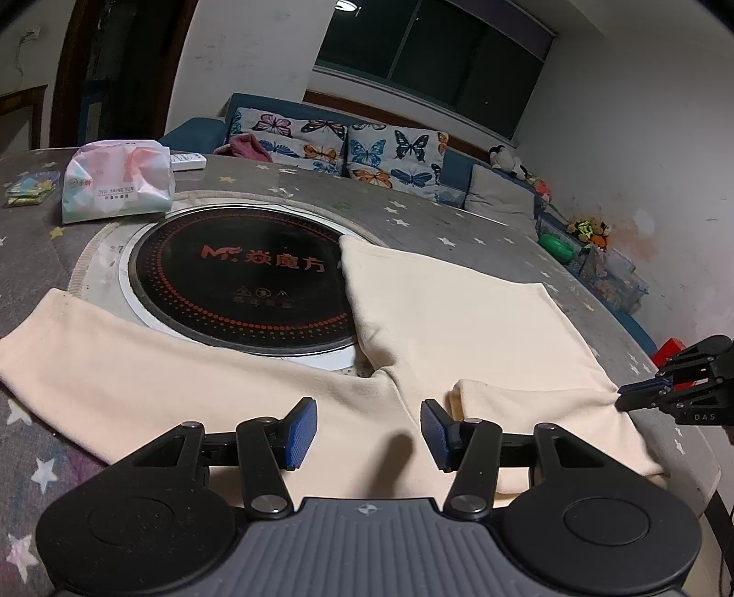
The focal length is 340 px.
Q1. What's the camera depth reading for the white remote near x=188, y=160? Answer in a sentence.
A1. Relative to the camera, the white remote near x=188, y=160 sits at a depth of 39.4 cm.

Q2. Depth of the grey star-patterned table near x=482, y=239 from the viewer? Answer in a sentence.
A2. From the lens, the grey star-patterned table near x=482, y=239 is about 56.1 cm away.

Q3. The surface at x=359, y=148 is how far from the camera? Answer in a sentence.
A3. From the viewpoint of this photo, the surface at x=359, y=148 is 169.9 cm away.

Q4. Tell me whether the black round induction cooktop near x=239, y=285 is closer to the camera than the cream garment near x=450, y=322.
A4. Yes.

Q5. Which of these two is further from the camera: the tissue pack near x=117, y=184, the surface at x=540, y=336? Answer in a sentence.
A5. Of the tissue pack near x=117, y=184 and the surface at x=540, y=336, the more remote from the camera is the surface at x=540, y=336.

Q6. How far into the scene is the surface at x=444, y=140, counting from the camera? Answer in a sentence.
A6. The surface at x=444, y=140 has a depth from the camera of 183.5 cm.

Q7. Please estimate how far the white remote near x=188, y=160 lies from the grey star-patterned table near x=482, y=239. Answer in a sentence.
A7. Measured point to point, the white remote near x=188, y=160 and the grey star-patterned table near x=482, y=239 are 48.9 cm apart.

